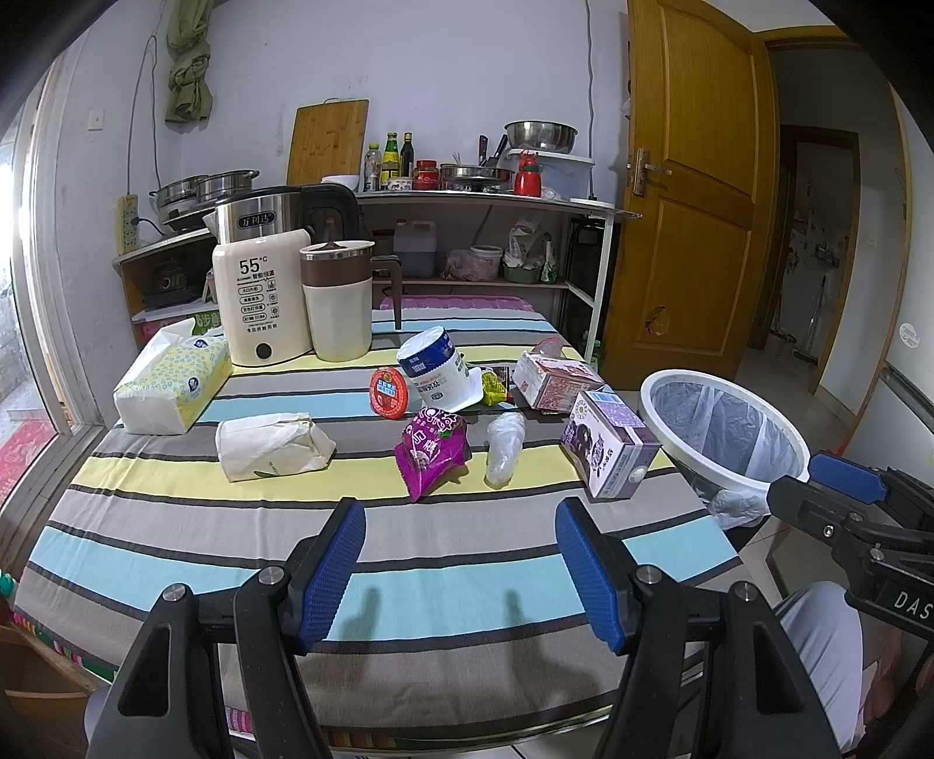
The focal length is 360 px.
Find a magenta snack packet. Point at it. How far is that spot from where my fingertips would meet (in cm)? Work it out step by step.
Where the fingertips would meet: pixel (462, 501), depth ≈ 13.1 cm
Magenta snack packet: pixel (432, 446), depth ≈ 24.2 cm
Ahead = object depth − fingertip depth = 24.2 − 13.1 = 11.1 cm
Right of the fingertips ≈ -2.0 cm
Down from the fingertips ≈ -0.9 cm
Total distance = √(ahead² + right² + down²) = √(11.1² + (-2.0)² + (-0.9)²) = 11.3 cm
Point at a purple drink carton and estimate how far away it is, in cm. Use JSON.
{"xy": [611, 449], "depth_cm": 22.3}
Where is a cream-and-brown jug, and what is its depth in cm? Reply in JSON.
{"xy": [335, 270], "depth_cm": 35.3}
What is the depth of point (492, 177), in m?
0.93
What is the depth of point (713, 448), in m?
0.44
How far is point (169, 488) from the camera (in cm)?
21.7
